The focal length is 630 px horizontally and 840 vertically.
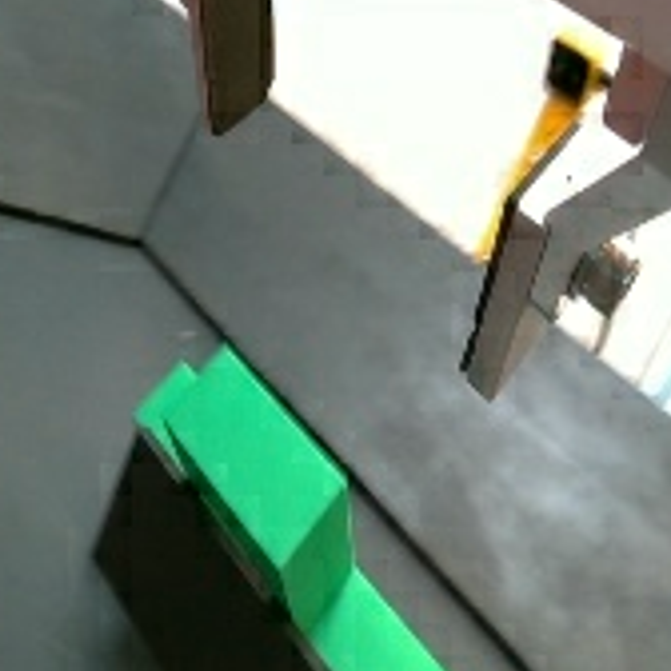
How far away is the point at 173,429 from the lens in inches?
8.34

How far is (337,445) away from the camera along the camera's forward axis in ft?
1.563

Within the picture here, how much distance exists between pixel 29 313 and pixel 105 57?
0.838 ft

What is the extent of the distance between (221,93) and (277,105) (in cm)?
53.1

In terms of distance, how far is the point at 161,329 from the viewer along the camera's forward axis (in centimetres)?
47.6

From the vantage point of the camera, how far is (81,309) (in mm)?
422

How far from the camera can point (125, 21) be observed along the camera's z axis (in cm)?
58.1

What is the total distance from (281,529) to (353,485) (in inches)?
10.96

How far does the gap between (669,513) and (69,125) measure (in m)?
0.512

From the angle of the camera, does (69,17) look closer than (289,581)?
No

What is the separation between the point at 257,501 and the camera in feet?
0.647

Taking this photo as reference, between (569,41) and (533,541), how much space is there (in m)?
0.335

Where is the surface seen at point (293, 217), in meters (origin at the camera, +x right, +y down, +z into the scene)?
(-0.040, -0.083, 0.586)

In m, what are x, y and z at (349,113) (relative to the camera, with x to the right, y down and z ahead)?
(0.015, -0.189, 0.713)

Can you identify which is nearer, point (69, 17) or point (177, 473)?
point (177, 473)

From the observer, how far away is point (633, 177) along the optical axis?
0.095 metres

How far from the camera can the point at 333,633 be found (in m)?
0.231

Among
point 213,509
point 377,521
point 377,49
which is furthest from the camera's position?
point 377,49

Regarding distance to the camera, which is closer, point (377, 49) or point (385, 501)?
point (385, 501)

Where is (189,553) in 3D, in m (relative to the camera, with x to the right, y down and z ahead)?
(-0.054, 0.061, 0.231)

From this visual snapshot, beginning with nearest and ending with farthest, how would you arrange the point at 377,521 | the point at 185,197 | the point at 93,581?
the point at 93,581 < the point at 377,521 < the point at 185,197

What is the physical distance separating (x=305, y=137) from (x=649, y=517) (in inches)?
15.73

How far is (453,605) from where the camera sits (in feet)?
1.352
